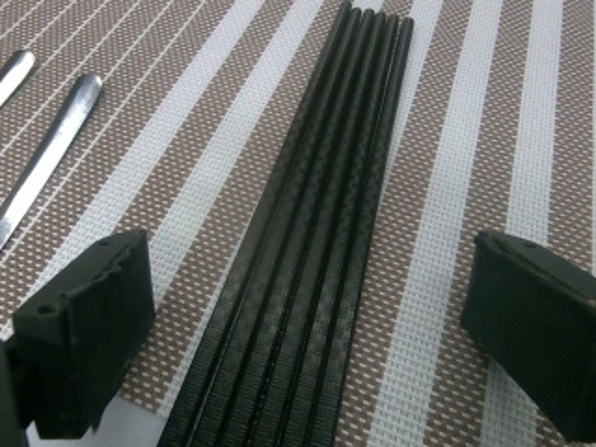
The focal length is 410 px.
Operator: Say the depth of point <317, 408>. No need to be exact.
Robot: 0.09 m
Operator: Which is closest to the camera between point <563, 306> and point <218, 51>?
Robot: point <563, 306>
Operator: camera to point <135, 25> distance pls
No need to be exact.
Robot: 0.15 m
Operator: Estimate the distance that separates point <218, 51> and point <135, 25>. No need to be exact.
Robot: 0.04 m
Operator: For this image, determine the depth of point <215, 151>. No need to be exact.
Robot: 0.13 m
Operator: Need to know if point <213, 284> is further from the camera than point <94, 410>. Write 1 for yes and 0 for no.
Robot: 1
Operator: What's the straight distance from point <213, 284> over to point <563, 306>? No need to be exact.
Robot: 0.07 m
